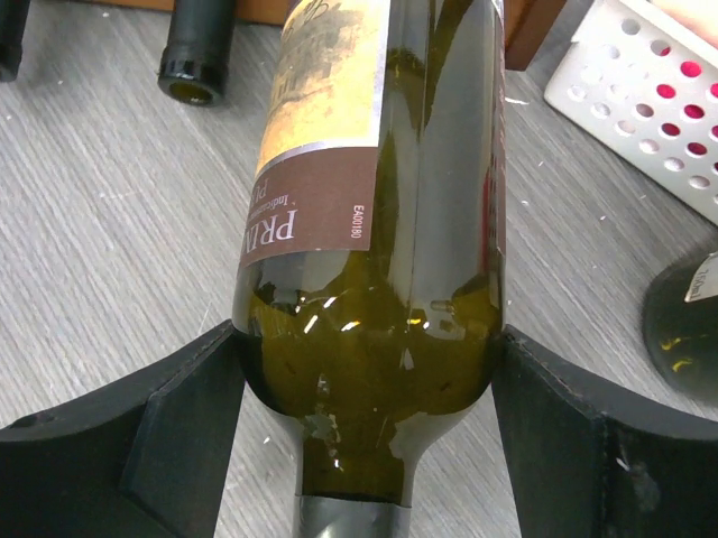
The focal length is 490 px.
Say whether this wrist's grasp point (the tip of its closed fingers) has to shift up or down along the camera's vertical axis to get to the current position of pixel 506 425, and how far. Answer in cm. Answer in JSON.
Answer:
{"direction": "down", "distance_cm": 2.2}

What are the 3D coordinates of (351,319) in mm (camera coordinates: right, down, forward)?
(-1, 11, 104)

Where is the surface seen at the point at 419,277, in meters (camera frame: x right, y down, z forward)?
(0.013, 0.002, 0.108)

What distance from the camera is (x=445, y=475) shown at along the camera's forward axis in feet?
0.707

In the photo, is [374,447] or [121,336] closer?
[374,447]

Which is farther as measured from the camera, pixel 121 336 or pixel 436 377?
pixel 121 336

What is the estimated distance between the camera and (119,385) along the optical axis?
0.321 feet

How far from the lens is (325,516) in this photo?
0.106m

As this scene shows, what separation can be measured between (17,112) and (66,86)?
27mm

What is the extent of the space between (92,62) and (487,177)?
23.5 centimetres

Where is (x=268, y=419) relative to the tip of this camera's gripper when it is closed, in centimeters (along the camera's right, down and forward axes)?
(-4.3, 4.8, 6.9)

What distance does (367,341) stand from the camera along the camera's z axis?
0.104 metres

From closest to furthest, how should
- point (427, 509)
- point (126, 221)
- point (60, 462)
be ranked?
1. point (60, 462)
2. point (427, 509)
3. point (126, 221)

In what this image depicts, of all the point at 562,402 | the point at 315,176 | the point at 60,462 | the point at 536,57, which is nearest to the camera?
the point at 60,462

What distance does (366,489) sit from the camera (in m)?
0.107

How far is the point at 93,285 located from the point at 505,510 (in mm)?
215

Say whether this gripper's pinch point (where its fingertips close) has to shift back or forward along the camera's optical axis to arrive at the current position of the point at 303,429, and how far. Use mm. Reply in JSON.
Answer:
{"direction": "back", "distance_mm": 38}

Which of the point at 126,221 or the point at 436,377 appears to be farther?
the point at 126,221

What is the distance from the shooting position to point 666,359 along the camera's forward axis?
218 millimetres

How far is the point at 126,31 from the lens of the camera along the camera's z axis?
264 millimetres

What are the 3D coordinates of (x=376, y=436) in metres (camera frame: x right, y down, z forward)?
(0.004, 0.037, 0.106)

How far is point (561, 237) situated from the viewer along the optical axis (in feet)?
0.808

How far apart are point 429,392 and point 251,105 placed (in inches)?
7.88

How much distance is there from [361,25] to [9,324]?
0.207m

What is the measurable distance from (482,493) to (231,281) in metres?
0.151

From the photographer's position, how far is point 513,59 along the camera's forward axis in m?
0.263

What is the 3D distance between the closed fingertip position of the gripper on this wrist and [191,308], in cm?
11.3
